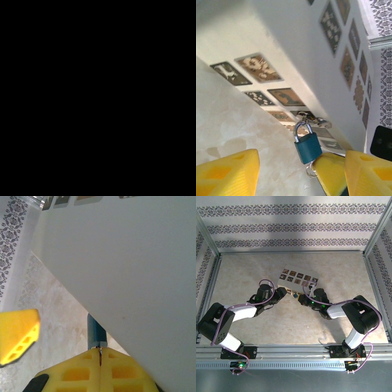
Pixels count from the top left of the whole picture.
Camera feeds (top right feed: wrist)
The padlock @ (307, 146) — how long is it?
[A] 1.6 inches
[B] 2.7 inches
A
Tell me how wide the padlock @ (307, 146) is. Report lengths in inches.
1.0 inches
